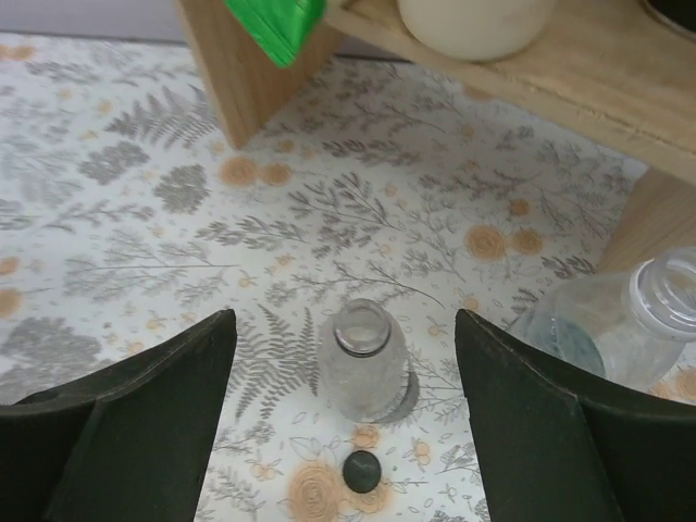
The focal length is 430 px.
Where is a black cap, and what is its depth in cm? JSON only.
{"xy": [361, 467], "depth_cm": 32.0}
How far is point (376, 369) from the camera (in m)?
0.237
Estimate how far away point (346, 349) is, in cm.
22.8
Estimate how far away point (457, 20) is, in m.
0.194
